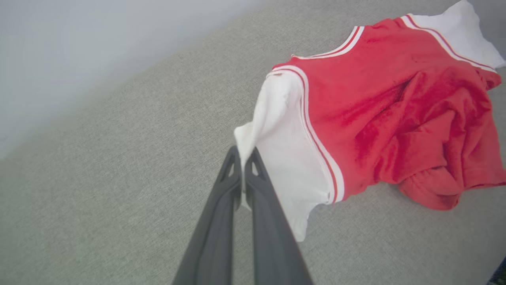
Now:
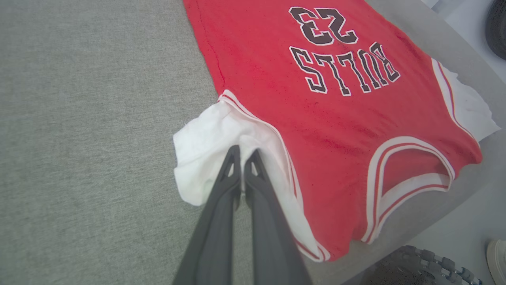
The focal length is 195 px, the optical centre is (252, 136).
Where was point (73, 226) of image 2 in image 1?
out of view
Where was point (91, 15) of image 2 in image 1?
[149, 195]
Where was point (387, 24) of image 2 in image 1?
[412, 41]
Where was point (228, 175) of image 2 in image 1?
on the gripper
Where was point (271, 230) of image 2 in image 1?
on the gripper
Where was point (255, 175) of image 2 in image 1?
on the gripper
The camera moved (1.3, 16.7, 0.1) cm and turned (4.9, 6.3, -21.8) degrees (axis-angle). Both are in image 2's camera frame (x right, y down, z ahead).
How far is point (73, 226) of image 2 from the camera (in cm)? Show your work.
Same point in image 1: out of view, so can't triangulate
Depth ≈ 12.9 cm
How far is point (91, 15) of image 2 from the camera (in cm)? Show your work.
Same point in image 1: (149, 195)
Lens distortion: too large to triangulate
Depth ≈ 20.4 cm
